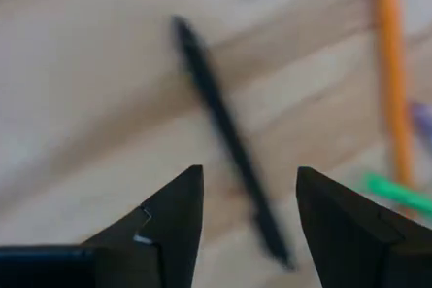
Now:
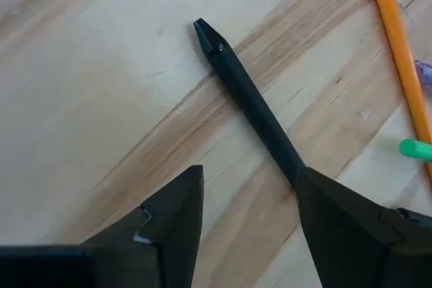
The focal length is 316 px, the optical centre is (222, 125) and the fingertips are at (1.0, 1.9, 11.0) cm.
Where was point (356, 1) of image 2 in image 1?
[357, 25]
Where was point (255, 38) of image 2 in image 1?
[239, 42]
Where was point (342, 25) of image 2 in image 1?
[335, 46]
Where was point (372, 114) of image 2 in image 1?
[348, 139]
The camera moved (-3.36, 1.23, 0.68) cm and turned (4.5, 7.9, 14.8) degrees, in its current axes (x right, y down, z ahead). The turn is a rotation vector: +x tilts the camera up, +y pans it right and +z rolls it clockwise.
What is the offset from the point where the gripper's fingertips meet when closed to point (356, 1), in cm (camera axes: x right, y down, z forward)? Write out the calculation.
In image 1: (357, 25)
Lens distortion: small
With the camera's turn undone = (357, 25) rotated by (-4.5, -7.9, -14.8) degrees = (281, 31)
Parallax in x = 281 - 356 = -75 px
Pixels from centre = 281 - 222 = 59 px
Depth = (focal length * move right - pixels from centre * move ahead) / parallax = (316 * (-3.36) - 59 * 0.68) / (-75) = (-1061.76 - 40.12) / (-75) = -1101.88 / (-75) = 14.7 cm
Right of the camera = (x - centre x) * depth / focal length = (356 - 222) * 14.7 / 316 = 6.2 cm
Down from the camera = (y - centre y) * depth / focal length = (1 - 125) * 14.7 / 316 = -5.8 cm
From the fingertips = (right, down, depth) - fingertips = (6.2, -5.8, 14.7) - (1.0, 1.9, 11.0) = (5.2, -7.7, 3.7) cm
Between the fingers? no
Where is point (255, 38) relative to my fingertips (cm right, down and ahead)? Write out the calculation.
In image 1: (239, 42)
Lens distortion: small
With the camera's turn undone = (239, 42) rotated by (-4.5, -7.9, -14.8) degrees = (177, 71)
Parallax in x = 177 - 255 = -78 px
Pixels from centre = 177 - 222 = -45 px
Depth = (focal length * move right - pixels from centre * move ahead) / parallax = (316 * (-3.36) - (-45) * 0.68) / (-78) = (-1061.76 - (-30.6)) / (-78) = -1031.16 / (-78) = 13.2 cm
Right of the camera = (x - centre x) * depth / focal length = (255 - 222) * 13.2 / 316 = 1.4 cm
Down from the camera = (y - centre y) * depth / focal length = (38 - 125) * 13.2 / 316 = -3.6 cm
From the fingertips = (right, down, depth) - fingertips = (1.4, -3.6, 13.2) - (1.0, 1.9, 11.0) = (0.4, -5.5, 2.2) cm
Between the fingers? no
